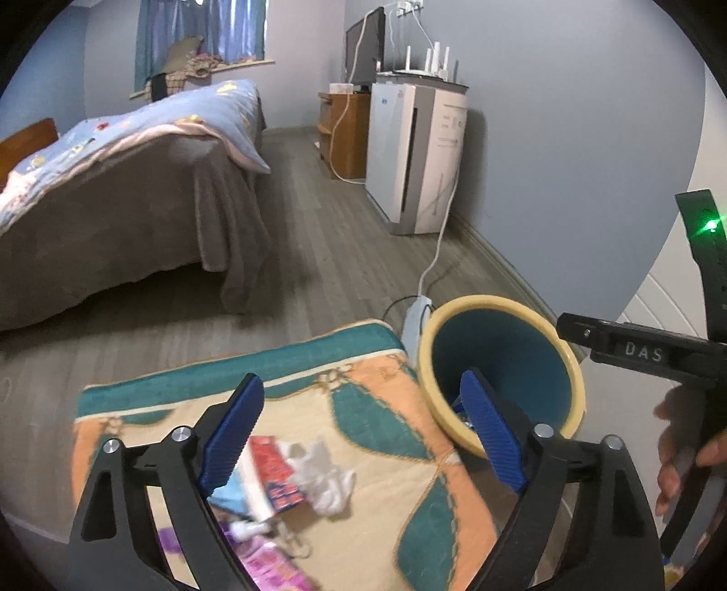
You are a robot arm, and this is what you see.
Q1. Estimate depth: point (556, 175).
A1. approximately 22.4 in

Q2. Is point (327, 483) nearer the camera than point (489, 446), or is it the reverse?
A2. point (489, 446)

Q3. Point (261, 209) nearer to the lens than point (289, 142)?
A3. yep

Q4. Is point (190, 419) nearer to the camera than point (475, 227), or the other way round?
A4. point (190, 419)

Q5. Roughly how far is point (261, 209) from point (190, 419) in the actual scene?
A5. approximately 42.9 in

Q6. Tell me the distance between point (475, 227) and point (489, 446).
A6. approximately 40.6 in

